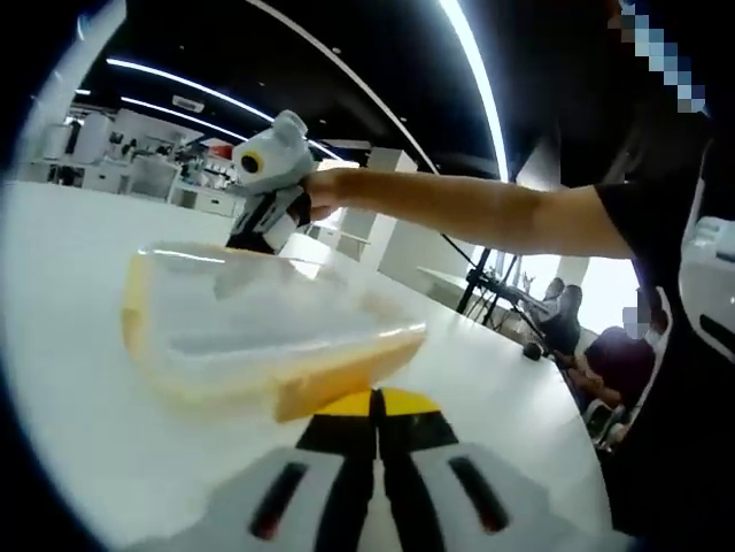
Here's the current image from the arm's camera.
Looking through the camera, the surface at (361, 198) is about 0.292m away.
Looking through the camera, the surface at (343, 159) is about 5.618m away.
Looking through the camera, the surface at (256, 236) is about 0.205m away.
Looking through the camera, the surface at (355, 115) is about 3.539m away.
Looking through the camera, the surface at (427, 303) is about 0.717m away.
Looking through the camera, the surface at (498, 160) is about 2.889m away.
